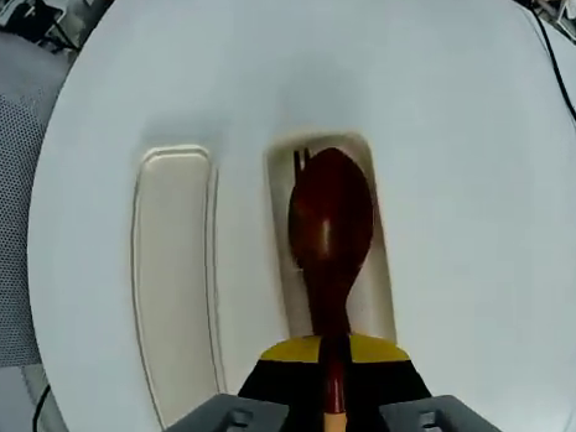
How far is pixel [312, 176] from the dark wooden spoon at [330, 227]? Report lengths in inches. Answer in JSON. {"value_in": 1.1}
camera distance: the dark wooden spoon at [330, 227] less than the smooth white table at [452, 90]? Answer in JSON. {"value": true}
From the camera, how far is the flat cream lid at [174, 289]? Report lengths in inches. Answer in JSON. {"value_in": 5.3}
